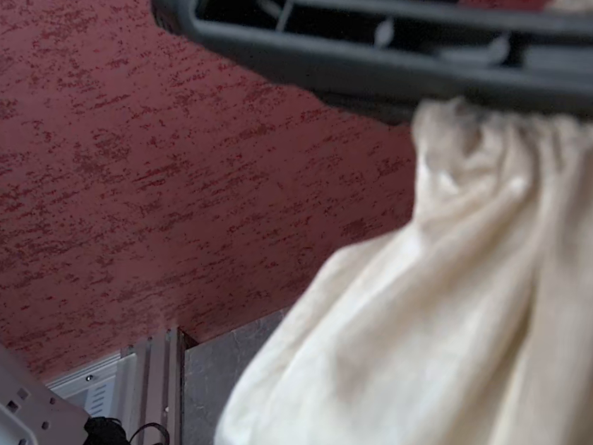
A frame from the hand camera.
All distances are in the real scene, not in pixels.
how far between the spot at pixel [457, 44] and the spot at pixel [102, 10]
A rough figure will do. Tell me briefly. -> Estimated: 60 cm.
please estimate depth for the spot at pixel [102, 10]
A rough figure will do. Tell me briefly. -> Approximately 58 cm.
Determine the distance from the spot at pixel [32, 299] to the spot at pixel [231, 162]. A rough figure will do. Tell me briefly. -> ~33 cm
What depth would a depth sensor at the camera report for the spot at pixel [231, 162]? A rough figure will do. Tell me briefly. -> The spot at pixel [231, 162] sits about 67 cm away.
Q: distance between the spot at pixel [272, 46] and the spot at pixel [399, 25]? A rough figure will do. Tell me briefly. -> Looks like 2 cm.
